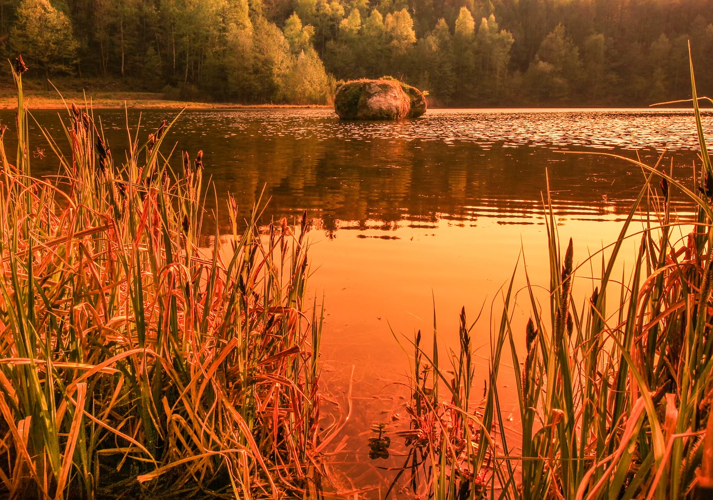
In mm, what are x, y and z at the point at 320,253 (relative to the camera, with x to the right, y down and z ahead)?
(-293, 29, 4301)

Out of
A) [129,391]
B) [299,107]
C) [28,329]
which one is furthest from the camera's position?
[299,107]

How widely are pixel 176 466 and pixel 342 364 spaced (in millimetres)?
979

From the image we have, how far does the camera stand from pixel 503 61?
232 feet

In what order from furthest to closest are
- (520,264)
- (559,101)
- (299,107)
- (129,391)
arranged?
(559,101) > (299,107) > (520,264) > (129,391)

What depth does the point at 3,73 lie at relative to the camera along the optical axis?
4419 cm

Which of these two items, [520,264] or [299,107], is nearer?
[520,264]

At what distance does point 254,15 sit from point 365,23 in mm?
16122

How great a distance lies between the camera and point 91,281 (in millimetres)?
1699

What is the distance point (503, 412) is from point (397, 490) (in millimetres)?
617

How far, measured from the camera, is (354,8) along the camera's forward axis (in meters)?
73.2

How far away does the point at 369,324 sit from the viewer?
2895mm

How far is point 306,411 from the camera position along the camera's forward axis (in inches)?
65.6

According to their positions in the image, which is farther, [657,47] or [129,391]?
[657,47]

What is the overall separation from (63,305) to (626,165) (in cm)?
1119

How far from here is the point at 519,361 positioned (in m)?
2.51

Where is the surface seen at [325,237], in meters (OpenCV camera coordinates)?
(-0.29, -0.12, 4.94)

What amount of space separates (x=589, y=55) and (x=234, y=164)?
7436 centimetres

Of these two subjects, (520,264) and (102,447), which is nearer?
(102,447)

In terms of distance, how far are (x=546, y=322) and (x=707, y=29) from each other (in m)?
80.9

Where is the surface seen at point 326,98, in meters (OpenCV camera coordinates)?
(-2.63, -13.37, 47.16)

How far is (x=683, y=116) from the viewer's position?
30781 millimetres

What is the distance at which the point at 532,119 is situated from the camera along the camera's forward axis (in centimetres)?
2855
